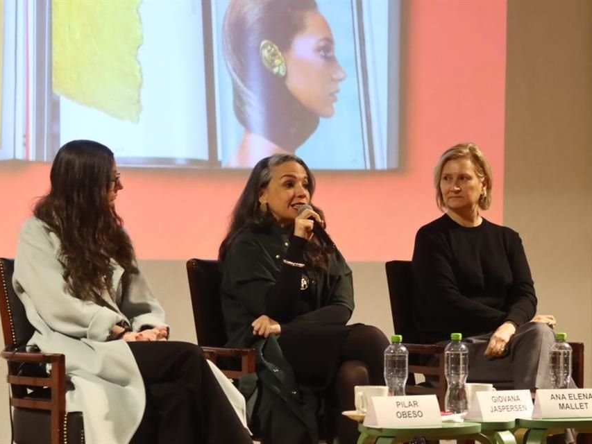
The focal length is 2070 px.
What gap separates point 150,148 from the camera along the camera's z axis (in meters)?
8.88

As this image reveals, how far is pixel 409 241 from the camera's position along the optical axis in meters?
9.63

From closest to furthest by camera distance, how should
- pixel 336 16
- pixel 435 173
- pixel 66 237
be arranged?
pixel 66 237, pixel 435 173, pixel 336 16

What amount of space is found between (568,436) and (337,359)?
0.79 m

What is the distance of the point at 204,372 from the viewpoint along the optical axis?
587 cm

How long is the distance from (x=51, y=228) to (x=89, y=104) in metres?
2.32

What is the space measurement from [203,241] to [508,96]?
173cm

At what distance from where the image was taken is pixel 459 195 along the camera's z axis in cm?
772

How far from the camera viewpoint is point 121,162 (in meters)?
8.87

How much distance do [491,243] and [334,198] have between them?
68.7 inches

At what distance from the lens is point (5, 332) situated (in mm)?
6266

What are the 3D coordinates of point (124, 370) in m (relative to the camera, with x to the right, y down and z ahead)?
(-0.49, 0.42, 5.89)

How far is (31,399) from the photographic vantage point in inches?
233

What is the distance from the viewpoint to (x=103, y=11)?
8715 mm

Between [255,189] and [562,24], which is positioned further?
[562,24]

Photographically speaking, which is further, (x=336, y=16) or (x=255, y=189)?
(x=336, y=16)

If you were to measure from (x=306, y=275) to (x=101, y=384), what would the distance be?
144cm

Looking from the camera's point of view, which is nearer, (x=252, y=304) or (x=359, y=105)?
(x=252, y=304)

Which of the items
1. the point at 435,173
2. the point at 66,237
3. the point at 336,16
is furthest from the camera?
the point at 336,16

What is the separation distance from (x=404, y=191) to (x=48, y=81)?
6.18ft

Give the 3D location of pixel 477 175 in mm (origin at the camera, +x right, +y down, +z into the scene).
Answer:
(680, -176, 7788)

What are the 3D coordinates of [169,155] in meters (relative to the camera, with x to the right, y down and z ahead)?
(-0.55, -0.29, 8.96)

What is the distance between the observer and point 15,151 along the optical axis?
8635mm
